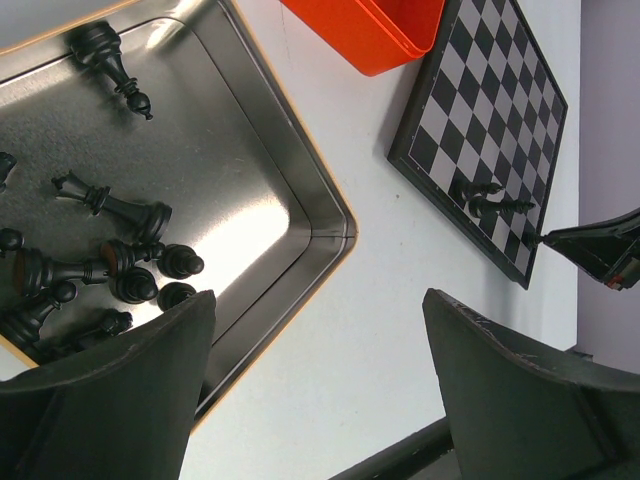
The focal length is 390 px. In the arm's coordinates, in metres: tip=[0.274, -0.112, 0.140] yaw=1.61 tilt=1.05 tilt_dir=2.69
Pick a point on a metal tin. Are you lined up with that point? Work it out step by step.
Metal tin: pixel (285, 215)
Where the gripper would land if it went straight down: (206, 272)
Offset right in the image ≈ 0.071 m
Offset up in the image ≈ 0.037 m
Image right, in the arm's axes = (cos(yaw), sin(yaw)) = (cos(1.61), sin(1.61)) = (-0.039, 0.999)
Image up, in the arm's axes = (-sin(yaw), cos(yaw)) = (-0.999, -0.039)
Move = offset right * image right + offset up * image up = 0.071 * (-0.039, 0.999) + 0.037 * (-0.999, -0.039) = (-0.040, 0.069) m
Goal = tip + move = (0.274, -0.112) + (-0.040, 0.069) = (0.234, -0.043) m
Length of the move = sqrt((-0.040)^2 + 0.069^2) = 0.080 m
Lined up (within 0.02 m)? 0.080 >= 0.02, so no
